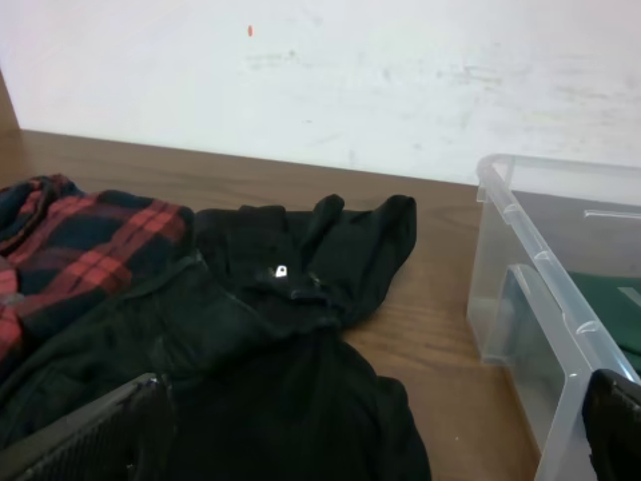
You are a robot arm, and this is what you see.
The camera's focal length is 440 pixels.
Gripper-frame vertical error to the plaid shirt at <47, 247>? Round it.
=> 8 cm down
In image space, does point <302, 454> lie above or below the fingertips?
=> below
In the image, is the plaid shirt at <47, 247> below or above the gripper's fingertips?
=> above
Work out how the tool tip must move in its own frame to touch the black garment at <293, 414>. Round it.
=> 4 cm left, 10 cm down, 9 cm forward
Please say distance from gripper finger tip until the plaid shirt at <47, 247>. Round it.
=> 34 cm
